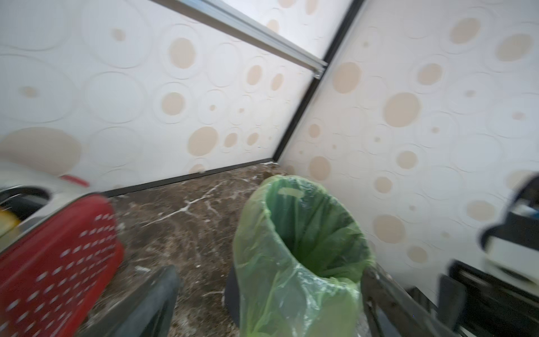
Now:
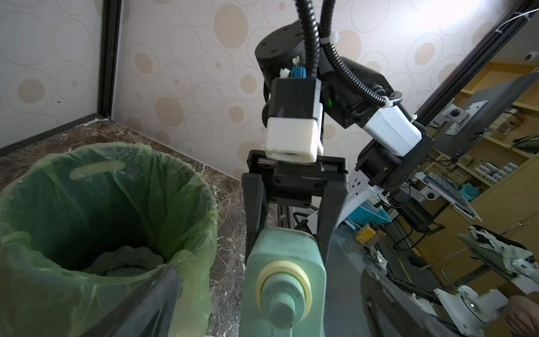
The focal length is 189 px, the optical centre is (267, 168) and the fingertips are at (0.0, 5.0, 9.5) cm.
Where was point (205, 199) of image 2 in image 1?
[361, 247]
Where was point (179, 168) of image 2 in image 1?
[341, 212]
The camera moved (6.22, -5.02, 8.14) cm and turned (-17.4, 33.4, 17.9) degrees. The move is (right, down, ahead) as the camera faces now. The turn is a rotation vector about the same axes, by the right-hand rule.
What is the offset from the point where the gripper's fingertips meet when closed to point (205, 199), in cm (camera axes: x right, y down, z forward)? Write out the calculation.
In image 1: (361, 247)
Lens distortion: small
Corrected for the turn = (361, 247) rotated by (17.4, -33.4, -17.9) degrees = (251, 169)
Parallax in x = 251 - 205 = 46 px
Pixels from centre = 251 - 267 = -16 px
Depth = (focal length * move right - pixels from centre * move ahead) / parallax = (189 * 6.22 - (-16) * 8.14) / 46 = (1175.58 - (-130.24)) / 46 = 1305.82 / 46 = 28.4 cm
Right of the camera: about -9.4 cm
Down from the camera: about 4.5 cm
Offset = (right, down, depth) - fingertips = (-9.4, 4.5, 28.4) - (0.0, 5.0, 9.5) = (-9.4, -0.5, 18.9) cm
Between the fingers? no
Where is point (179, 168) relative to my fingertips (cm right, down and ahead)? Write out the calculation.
In image 1: (341, 212)
Lens distortion: small
Corrected for the turn = (341, 212) rotated by (17.4, -33.4, -17.9) degrees = (228, 146)
Parallax in x = 228 - 179 = 49 px
Pixels from centre = 228 - 267 = -39 px
Depth = (focal length * move right - pixels from centre * move ahead) / parallax = (189 * 6.22 - (-39) * 8.14) / 49 = (1175.58 - (-317.46)) / 49 = 1493.04 / 49 = 30.5 cm
Right of the camera = (x - centre x) * depth / focal length = (179 - 267) * 30.5 / 189 = -14.2 cm
Down from the camera = (y - centre y) * depth / focal length = (168 - 168) * 30.5 / 189 = 0.0 cm
Offset = (right, down, depth) - fingertips = (-14.2, 0.0, 30.5) - (0.0, 5.0, 9.5) = (-14.2, -5.0, 21.0) cm
Between the fingers? no
